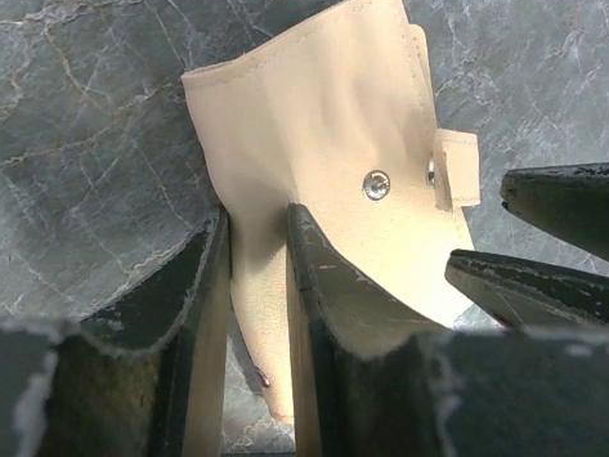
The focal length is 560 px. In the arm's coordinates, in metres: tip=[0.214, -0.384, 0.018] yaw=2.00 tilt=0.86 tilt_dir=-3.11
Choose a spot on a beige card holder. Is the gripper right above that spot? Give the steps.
Beige card holder: pixel (322, 138)
Going straight down, the gripper lands at: (257, 219)
Offset right in the picture ≈ 0.016 m
Offset up in the picture ≈ 0.021 m
Picture right, in the arm's axes = (cos(yaw), sin(yaw)) = (cos(2.00), sin(2.00)) = (-0.416, 0.909)
Picture up, in the arm's axes = (-sin(yaw), cos(yaw)) = (-0.909, -0.416)
Move = offset right · picture right + offset up · picture up = 0.016 · (-0.416, 0.909) + 0.021 · (-0.909, -0.416) = (-0.026, 0.006) m
Target = tip + move = (0.214, -0.384) + (-0.026, 0.006) = (0.188, -0.378) m
Length of the move = √((-0.026)² + 0.006²) = 0.027 m
Lined up (within 0.02 m)? 0.027 ≥ 0.02, so no
